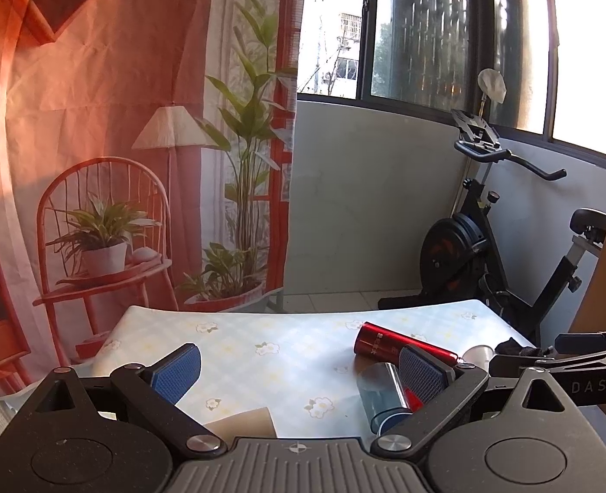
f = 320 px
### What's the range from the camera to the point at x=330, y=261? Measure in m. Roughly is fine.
1.69 meters.

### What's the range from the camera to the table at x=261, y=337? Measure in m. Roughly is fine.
0.60 meters.

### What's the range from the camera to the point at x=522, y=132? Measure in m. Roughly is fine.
1.34 meters.

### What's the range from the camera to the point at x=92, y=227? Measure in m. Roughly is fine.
0.75 meters.

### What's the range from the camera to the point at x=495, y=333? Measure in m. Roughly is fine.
0.66 meters.

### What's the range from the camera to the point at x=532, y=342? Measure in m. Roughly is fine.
0.95 meters.

